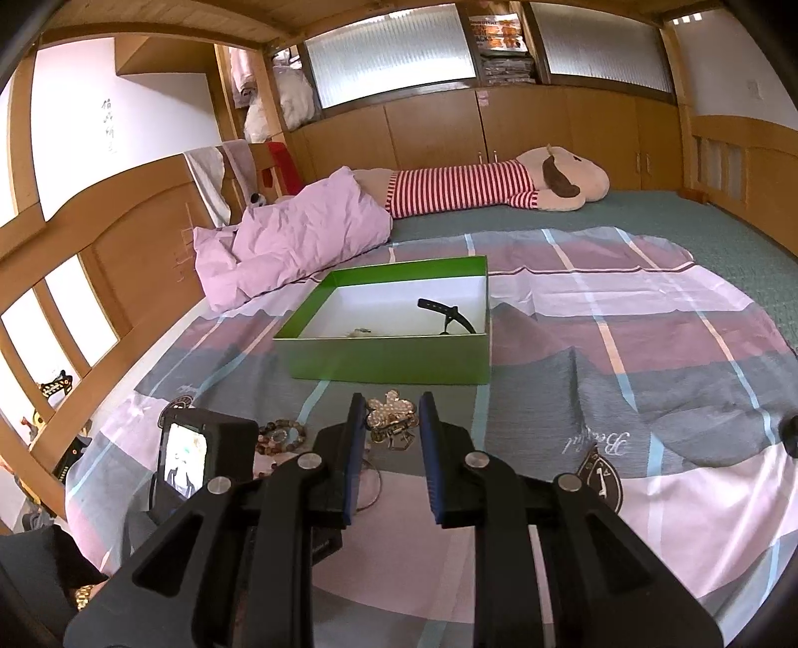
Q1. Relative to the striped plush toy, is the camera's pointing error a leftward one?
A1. yes

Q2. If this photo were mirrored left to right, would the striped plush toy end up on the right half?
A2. no

